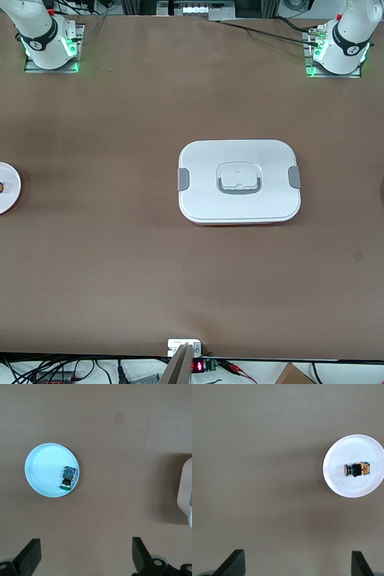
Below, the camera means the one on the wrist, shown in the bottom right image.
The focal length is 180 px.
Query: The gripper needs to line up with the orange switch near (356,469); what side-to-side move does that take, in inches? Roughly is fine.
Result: Best guess: 6 in right.
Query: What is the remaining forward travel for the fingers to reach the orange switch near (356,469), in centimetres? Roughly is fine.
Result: 36 cm more.
